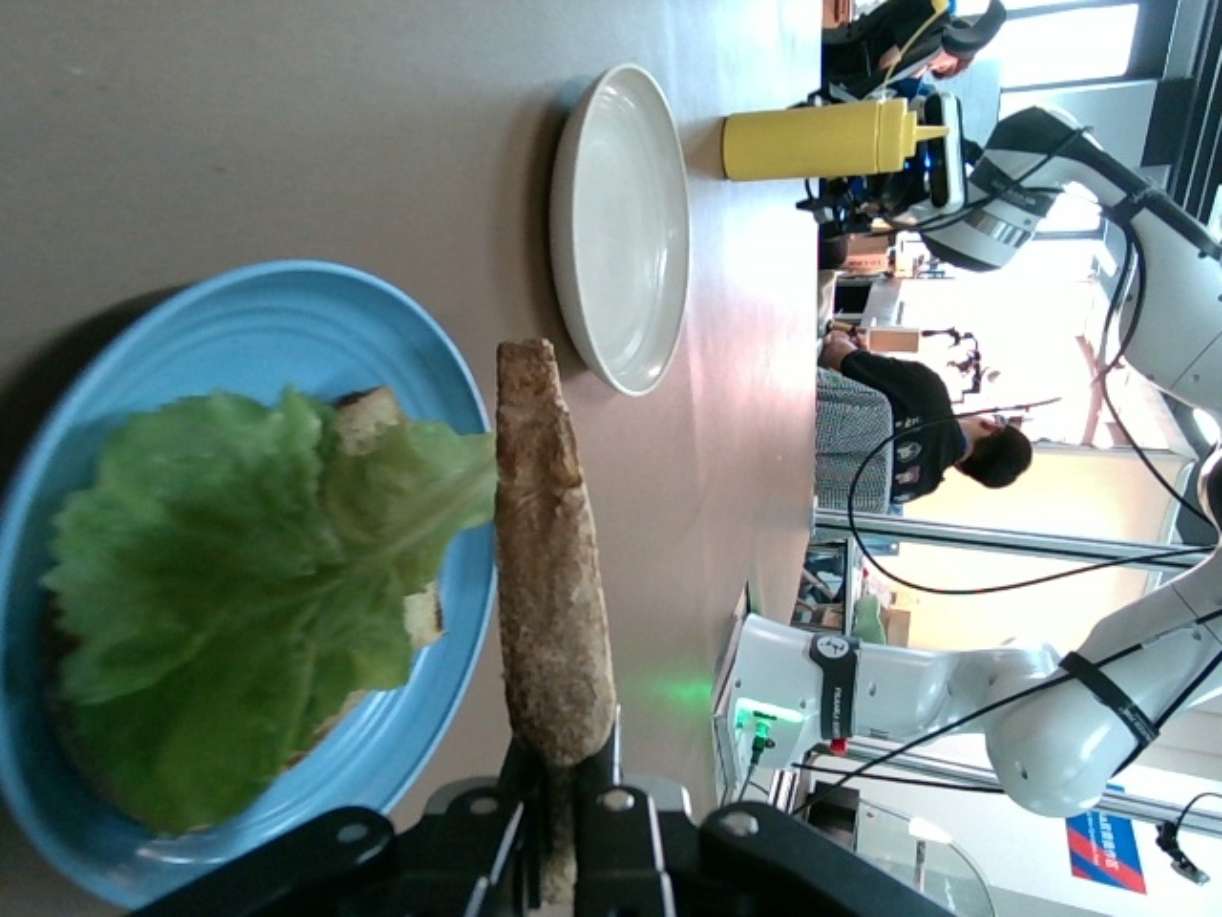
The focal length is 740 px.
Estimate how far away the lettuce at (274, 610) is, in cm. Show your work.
Actual size: about 11.3 cm
Endpoints: (62, 508), (408, 675)
Size in pixels = sqrt((408 - 62)^2 + (675 - 508)^2) = 384 px
Distance from the camera = focal length * actual size / size in pixels = 740 * 11.3 / 384 = 21.8 cm
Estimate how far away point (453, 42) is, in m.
0.320
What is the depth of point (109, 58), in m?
0.190
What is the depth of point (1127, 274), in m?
0.764
